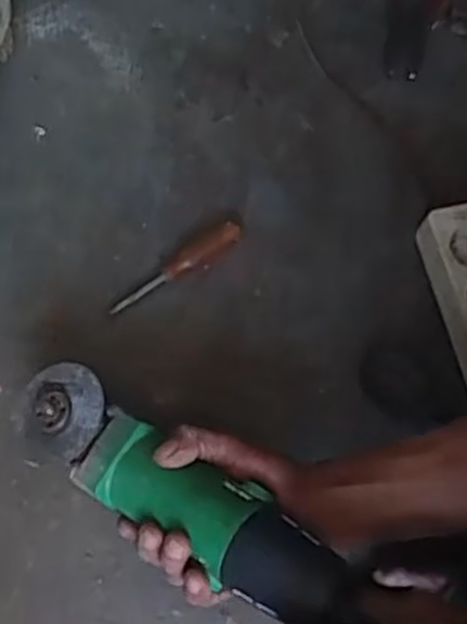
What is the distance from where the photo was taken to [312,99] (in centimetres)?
76.0

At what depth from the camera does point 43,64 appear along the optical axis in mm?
759

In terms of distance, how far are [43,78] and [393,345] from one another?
0.409 metres

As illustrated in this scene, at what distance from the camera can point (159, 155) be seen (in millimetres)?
713

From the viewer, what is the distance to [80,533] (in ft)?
1.967

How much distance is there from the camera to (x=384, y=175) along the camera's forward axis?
0.734 metres

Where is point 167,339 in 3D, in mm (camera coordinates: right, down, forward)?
(-56, 23, 657)

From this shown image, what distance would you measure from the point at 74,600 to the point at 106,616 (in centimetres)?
2.7

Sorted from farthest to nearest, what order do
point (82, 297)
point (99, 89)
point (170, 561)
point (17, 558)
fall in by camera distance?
1. point (99, 89)
2. point (82, 297)
3. point (17, 558)
4. point (170, 561)

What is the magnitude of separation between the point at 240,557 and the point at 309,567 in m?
0.042

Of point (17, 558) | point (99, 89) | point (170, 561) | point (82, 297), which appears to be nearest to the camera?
point (170, 561)

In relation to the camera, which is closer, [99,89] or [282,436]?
[282,436]

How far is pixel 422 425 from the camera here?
633mm

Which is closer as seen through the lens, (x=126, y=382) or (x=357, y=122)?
(x=126, y=382)

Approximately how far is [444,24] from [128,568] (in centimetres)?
58.2

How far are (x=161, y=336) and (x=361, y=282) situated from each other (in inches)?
7.02

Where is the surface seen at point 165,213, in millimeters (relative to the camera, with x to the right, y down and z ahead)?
(-61, -86, 696)

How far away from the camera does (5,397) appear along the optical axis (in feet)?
2.072

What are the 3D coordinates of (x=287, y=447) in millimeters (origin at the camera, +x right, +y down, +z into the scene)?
(42, 108, 634)

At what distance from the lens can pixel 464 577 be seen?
53.5 centimetres

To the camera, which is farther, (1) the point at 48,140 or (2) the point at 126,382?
(1) the point at 48,140

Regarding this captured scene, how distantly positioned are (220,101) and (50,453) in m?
0.380

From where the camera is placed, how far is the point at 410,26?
2.599ft
